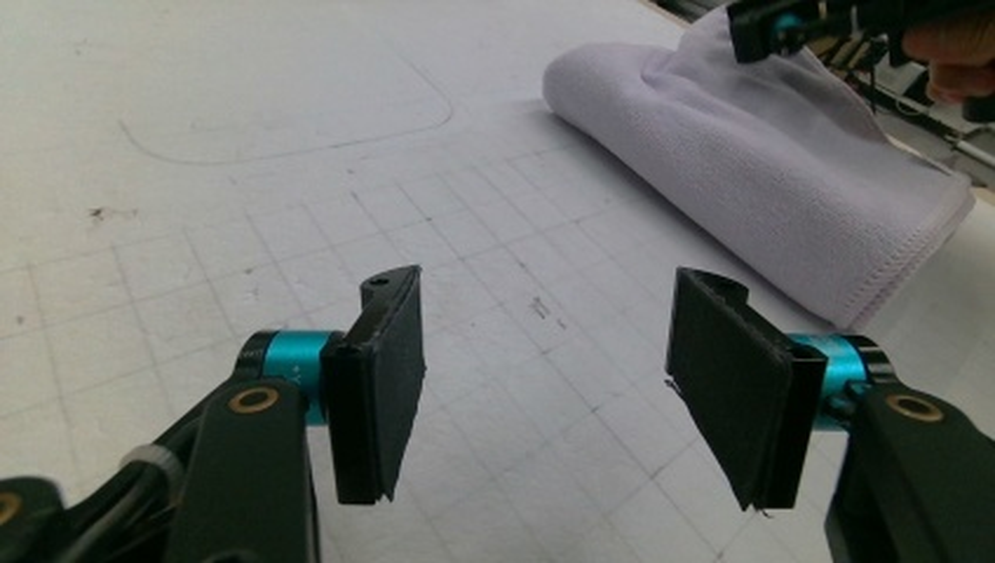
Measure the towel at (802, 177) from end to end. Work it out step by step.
Actual size: about 17.1 cm
Edges: (634, 45), (916, 266)
Size in pixels = sqrt((916 - 634)^2 + (266 - 45)^2) = 358 px
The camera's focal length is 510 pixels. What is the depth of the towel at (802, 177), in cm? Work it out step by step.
Depth = focal length * actual size / size in pixels = 510 * 17.1 / 358 = 24.4 cm
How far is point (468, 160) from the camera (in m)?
0.236
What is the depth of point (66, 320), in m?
0.135
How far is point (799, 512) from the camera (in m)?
0.149
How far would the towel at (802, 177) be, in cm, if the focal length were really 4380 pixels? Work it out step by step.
Depth = focal length * actual size / size in pixels = 4380 * 17.1 / 358 = 209.2 cm
